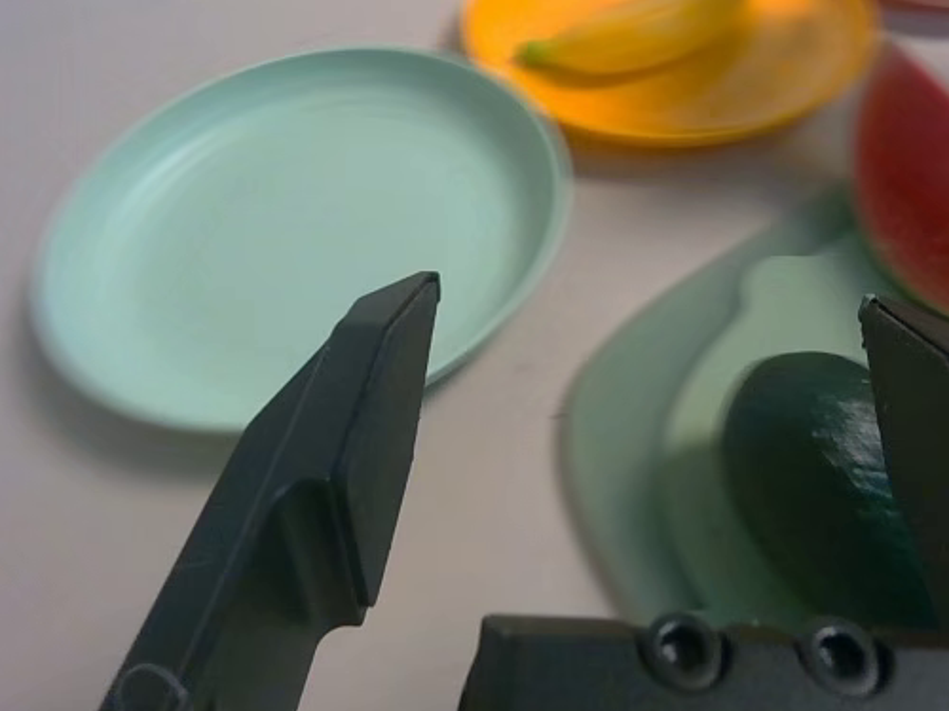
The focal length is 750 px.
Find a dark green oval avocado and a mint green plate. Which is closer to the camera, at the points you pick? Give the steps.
Dark green oval avocado: at (805, 473), depth ≈ 17.7 cm
Mint green plate: at (312, 179), depth ≈ 34.6 cm
Depths: 17.7 < 34.6
Closer: dark green oval avocado
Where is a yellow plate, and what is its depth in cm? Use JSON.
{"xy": [801, 46], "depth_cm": 37.4}
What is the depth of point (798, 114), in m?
0.329
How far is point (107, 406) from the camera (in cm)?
28.4
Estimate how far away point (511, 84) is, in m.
0.338
